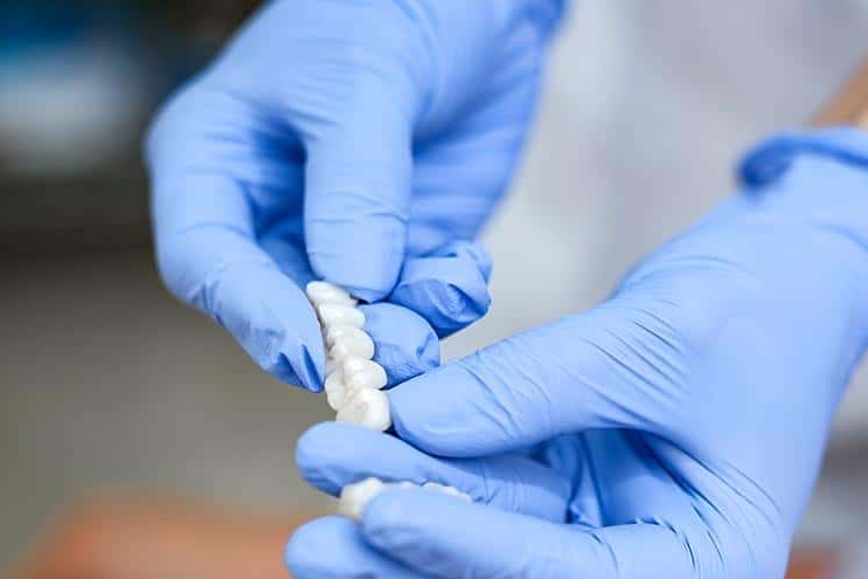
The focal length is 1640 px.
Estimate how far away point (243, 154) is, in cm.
43.6
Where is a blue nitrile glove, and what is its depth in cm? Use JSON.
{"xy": [654, 409], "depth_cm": 38.3}
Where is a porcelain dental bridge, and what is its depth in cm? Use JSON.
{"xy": [356, 386], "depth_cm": 36.6}
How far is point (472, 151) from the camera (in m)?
0.478
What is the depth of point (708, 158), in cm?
63.2
